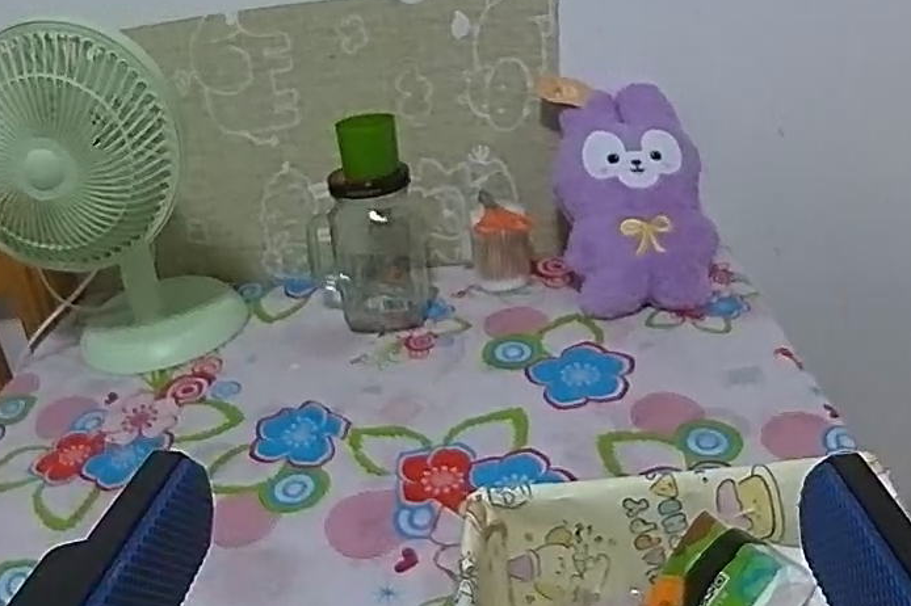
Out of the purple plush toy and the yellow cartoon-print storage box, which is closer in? yellow cartoon-print storage box
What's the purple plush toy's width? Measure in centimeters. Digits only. 12.3
